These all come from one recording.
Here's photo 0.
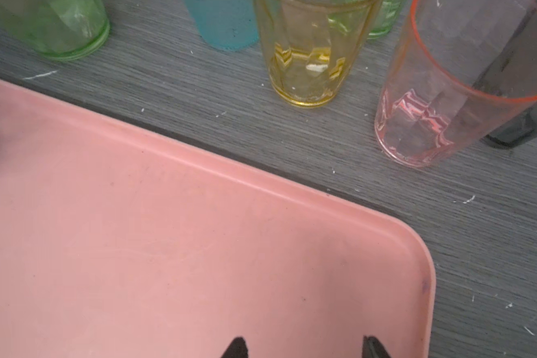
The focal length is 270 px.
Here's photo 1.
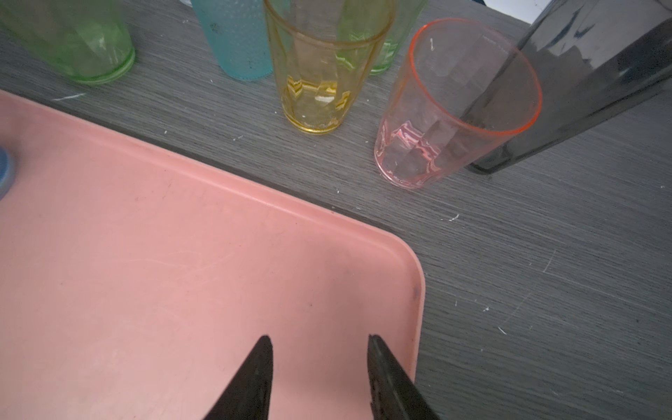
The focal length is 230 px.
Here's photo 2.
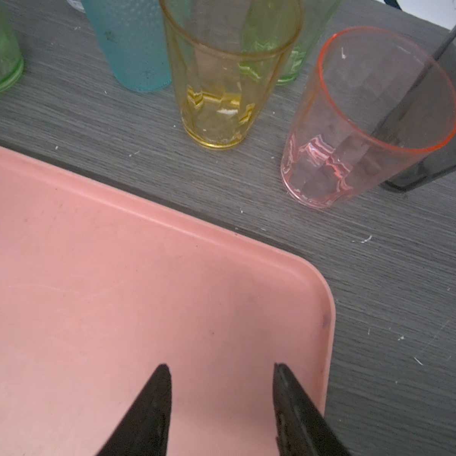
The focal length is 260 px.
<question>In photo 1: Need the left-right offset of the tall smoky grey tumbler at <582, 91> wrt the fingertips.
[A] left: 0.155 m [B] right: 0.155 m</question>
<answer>[B] right: 0.155 m</answer>
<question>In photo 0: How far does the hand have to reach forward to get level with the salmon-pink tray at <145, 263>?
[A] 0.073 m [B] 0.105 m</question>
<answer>[A] 0.073 m</answer>
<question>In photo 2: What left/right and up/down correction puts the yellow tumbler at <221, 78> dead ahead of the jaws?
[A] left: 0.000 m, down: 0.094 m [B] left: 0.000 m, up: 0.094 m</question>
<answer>[B] left: 0.000 m, up: 0.094 m</answer>
